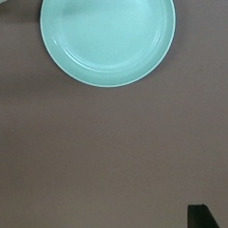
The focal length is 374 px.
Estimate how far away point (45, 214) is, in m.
0.672
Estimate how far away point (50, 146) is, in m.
0.630
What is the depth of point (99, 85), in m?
0.578
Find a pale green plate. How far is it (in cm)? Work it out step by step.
Position in the image: (108, 19)
Edges: (40, 20), (175, 20)
Span in pixels = 175 - 40 = 135 px
True span ≈ 19.9 cm
Distance = focal length * true span / span in pixels = 374 * 19.9 / 135 = 55.1 cm
